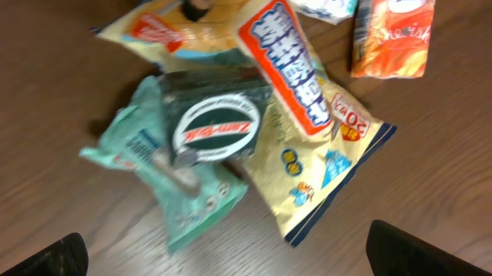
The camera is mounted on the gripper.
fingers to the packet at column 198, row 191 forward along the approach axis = 10.7 centimeters
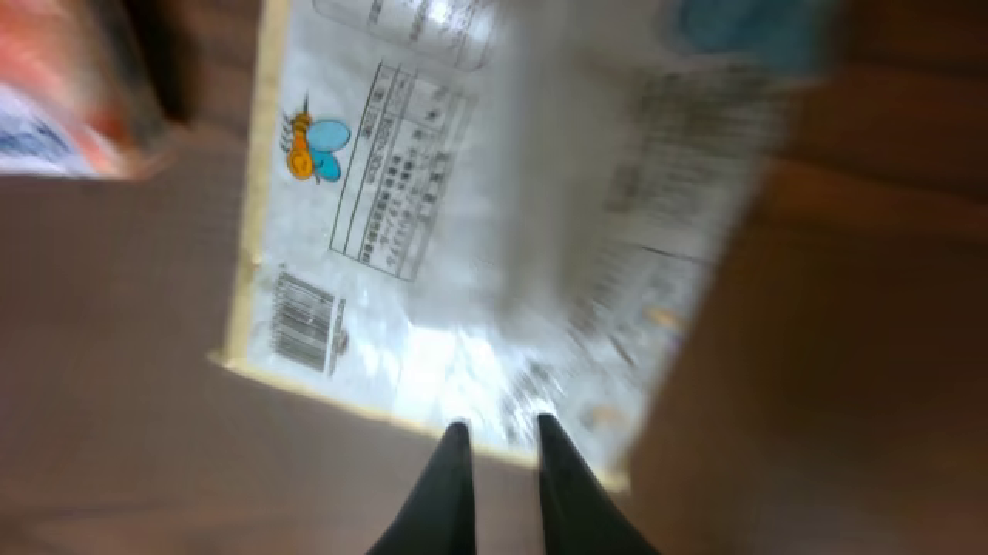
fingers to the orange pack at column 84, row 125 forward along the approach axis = 3.7 centimeters
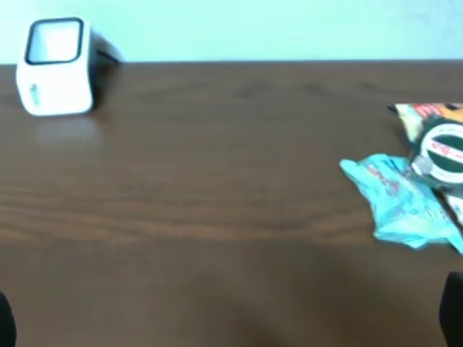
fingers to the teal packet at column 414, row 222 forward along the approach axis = 23.5 centimeters
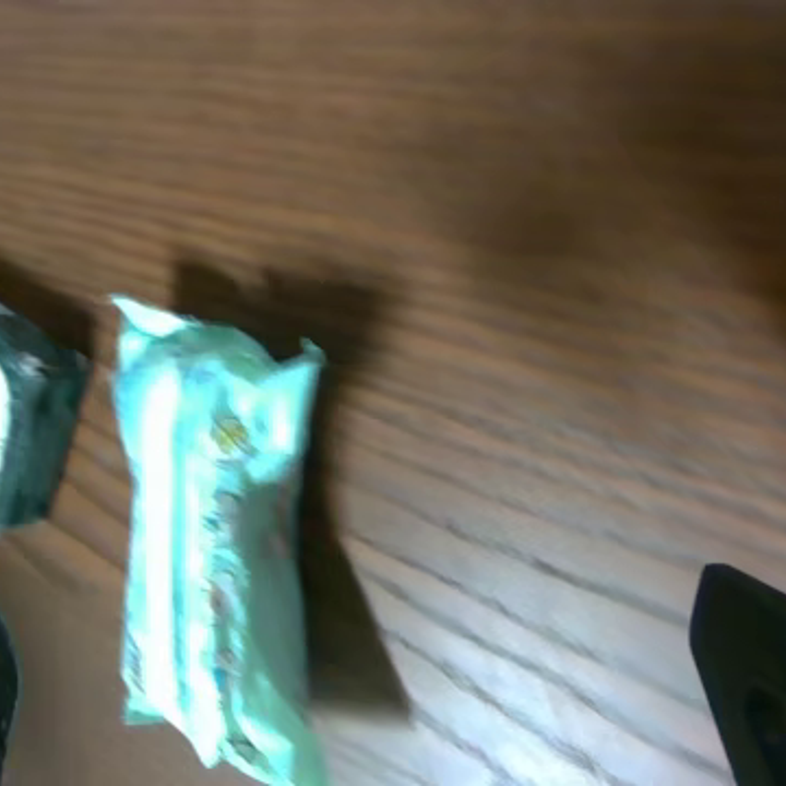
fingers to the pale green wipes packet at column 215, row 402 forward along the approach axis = 6.7 centimeters
